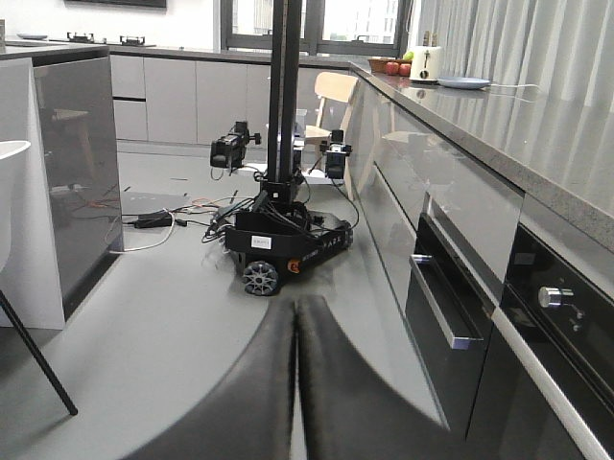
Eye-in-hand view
- Quick sanity check: point (333, 92) more than 2 meters out from the camera?
= yes
- Could you estimate how far point (73, 299) is from the camera, in m? Digits only.
= 1.77
- Tell me how far into the scene point (209, 351) sits, measured from the camera. I need it in m. Digits only.
= 1.59
- How much distance separates the camera from point (225, 83), in m? Digits only.
= 3.88
- I want to know how far point (562, 99) is from the camera. I need it in m. Digits only.
= 1.84
- How much farther from the camera is point (377, 158) than point (265, 360), in m? Digits only.
= 2.25
